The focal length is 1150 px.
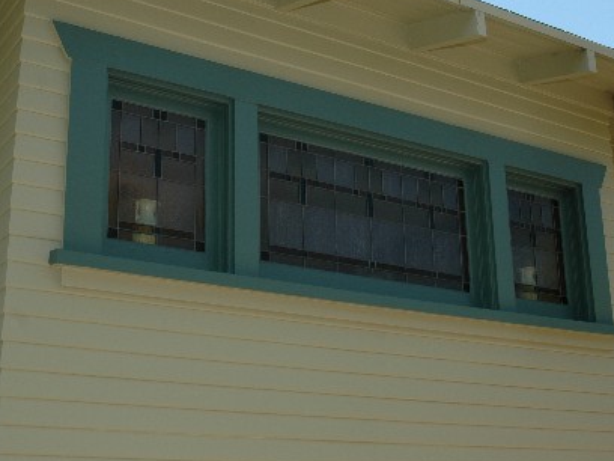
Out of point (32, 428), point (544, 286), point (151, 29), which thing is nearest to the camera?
point (32, 428)

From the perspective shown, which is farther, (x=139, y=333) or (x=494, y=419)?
(x=494, y=419)

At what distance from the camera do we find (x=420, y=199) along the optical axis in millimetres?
6235

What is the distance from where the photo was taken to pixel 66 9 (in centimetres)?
515

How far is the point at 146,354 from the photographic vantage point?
4864 millimetres

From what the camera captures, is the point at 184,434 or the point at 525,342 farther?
the point at 525,342

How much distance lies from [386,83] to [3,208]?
2.25 meters

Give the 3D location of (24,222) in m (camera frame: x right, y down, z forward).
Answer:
(-1.15, -0.03, 4.76)

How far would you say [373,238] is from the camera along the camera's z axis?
5.92 m

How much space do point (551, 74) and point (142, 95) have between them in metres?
2.57

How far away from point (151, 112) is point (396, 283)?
1548 millimetres

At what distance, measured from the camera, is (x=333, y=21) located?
6.06 meters

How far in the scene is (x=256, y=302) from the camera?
17.1ft

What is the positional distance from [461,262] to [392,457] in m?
1.32

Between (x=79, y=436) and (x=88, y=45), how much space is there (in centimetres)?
171

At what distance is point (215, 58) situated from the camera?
5518mm

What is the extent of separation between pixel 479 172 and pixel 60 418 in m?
2.94

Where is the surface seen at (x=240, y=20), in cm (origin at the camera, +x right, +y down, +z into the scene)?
(-33, -104, 568)

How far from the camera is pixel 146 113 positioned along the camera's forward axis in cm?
533

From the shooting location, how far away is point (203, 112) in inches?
217

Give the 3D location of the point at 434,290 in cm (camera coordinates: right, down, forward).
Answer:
(68, 32, 610)

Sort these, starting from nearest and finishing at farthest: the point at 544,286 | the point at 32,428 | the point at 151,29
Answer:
the point at 32,428, the point at 151,29, the point at 544,286

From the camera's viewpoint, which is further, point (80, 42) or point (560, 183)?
point (560, 183)
